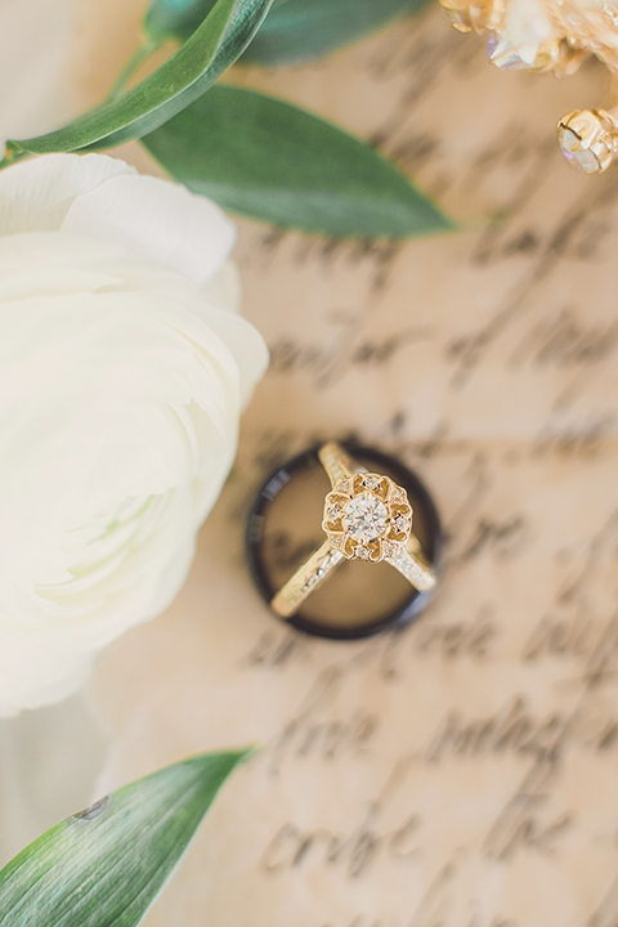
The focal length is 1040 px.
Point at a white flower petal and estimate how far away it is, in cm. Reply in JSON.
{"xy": [156, 223], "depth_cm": 10.3}
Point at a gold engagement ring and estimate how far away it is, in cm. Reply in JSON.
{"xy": [358, 531], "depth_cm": 11.5}
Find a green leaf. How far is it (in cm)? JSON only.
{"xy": [290, 168], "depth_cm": 12.0}
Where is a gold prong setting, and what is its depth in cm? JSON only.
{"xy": [367, 516], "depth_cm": 11.5}
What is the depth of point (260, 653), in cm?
13.0
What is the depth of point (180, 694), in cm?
12.8
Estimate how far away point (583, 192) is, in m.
0.13
